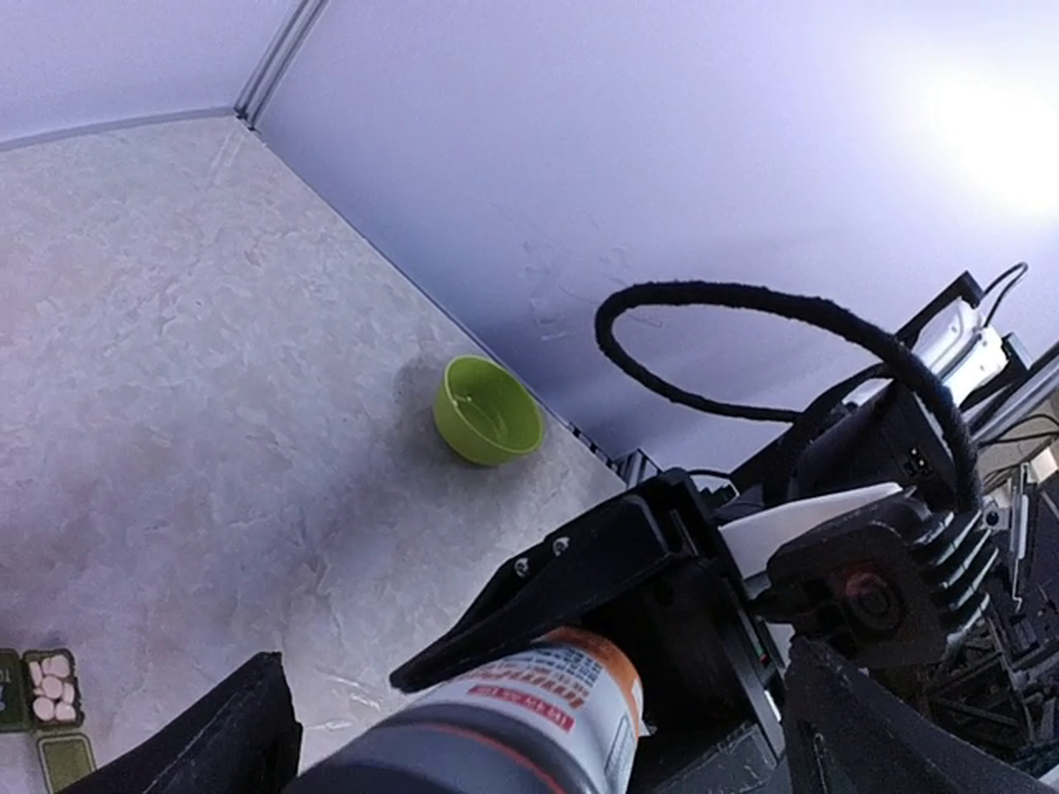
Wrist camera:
Tell me the distance between the camera and the lime-green round bowl. I need it in inches. Tell me briefly. Answer: About 22.9 inches.
Edge to edge, how wide is the lime-green round bowl, in inches? Tell me briefly. Answer: Looks like 4.2 inches.
